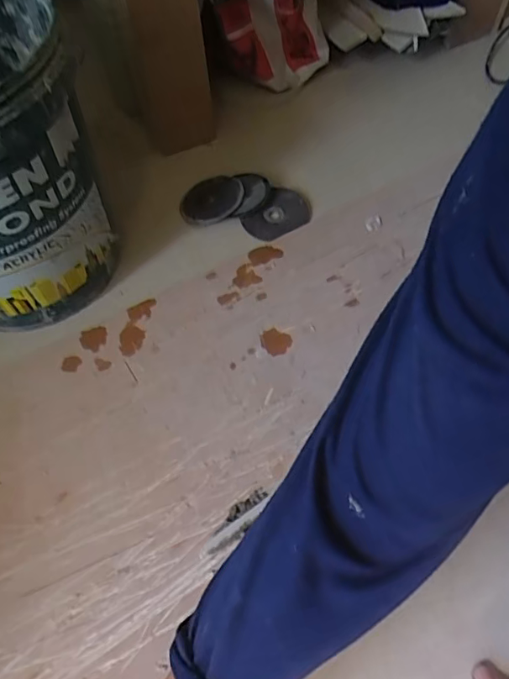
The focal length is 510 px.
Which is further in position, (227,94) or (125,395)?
(227,94)

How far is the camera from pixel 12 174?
0.51 meters

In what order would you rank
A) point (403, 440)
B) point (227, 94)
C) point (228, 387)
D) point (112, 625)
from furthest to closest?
point (227, 94), point (228, 387), point (112, 625), point (403, 440)

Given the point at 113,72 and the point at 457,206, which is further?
the point at 113,72

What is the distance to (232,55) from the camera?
84.5 cm

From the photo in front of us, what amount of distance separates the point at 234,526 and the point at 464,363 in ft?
1.20

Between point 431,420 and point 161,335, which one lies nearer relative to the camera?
point 431,420

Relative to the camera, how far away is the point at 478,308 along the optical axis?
0.21 metres

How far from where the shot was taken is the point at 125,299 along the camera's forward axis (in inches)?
28.45

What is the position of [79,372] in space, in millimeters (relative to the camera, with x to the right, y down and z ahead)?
(-224, 42, 654)

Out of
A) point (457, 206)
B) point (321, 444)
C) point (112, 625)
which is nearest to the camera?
point (457, 206)

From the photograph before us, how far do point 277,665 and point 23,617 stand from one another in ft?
1.06

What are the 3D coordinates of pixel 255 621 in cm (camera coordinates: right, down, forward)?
(0.1, 16.3, 29.6)

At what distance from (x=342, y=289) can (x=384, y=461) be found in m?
0.47

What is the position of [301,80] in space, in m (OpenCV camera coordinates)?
(0.091, -0.495, 0.977)

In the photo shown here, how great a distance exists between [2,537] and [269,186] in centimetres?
59.2

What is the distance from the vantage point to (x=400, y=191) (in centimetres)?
80.2

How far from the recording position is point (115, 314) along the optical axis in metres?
0.71

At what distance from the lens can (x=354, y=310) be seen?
2.221 feet

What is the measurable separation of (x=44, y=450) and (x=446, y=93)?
98.8 centimetres

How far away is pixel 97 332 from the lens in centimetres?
67.9

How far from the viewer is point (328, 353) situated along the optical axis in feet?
2.12

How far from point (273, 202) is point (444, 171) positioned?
28.2cm
